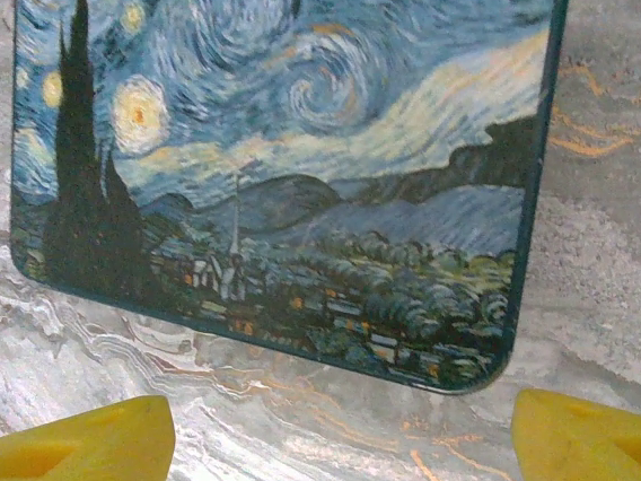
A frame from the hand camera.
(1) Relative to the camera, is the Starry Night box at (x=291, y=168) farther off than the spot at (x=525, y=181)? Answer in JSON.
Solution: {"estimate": true}
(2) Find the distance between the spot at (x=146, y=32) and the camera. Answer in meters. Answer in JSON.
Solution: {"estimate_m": 0.132}
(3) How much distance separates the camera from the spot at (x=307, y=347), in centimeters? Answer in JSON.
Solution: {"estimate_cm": 11.5}
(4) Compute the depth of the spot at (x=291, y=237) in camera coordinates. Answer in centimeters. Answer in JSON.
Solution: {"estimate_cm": 11.5}
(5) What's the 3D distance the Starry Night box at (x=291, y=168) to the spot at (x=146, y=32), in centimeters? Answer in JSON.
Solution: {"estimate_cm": 6.4}
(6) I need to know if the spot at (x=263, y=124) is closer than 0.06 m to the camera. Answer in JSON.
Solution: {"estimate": false}
